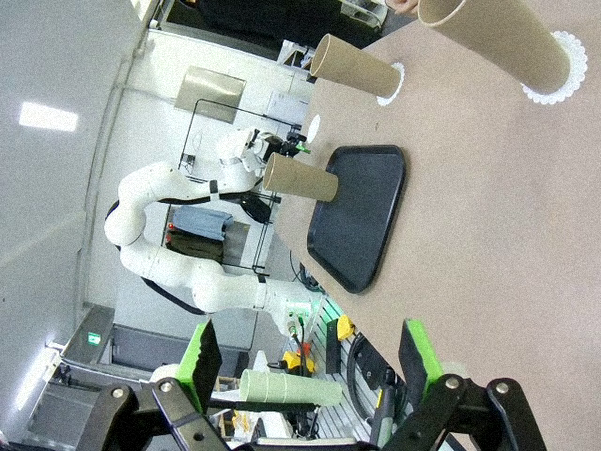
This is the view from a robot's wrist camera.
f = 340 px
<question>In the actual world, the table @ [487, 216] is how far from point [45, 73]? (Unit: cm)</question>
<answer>It's about 327.2cm.</answer>
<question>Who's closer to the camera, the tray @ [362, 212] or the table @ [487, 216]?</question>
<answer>It looks like the table is nearer.</answer>
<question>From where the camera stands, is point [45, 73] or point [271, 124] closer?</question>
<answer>point [45, 73]</answer>
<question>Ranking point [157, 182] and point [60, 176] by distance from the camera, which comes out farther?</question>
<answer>Point [60, 176] is the more distant one.</answer>
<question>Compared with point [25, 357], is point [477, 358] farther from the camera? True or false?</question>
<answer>False</answer>
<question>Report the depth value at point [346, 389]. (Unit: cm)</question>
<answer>80.7cm or so.</answer>
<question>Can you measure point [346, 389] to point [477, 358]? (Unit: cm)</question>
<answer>56.0cm or so.</answer>
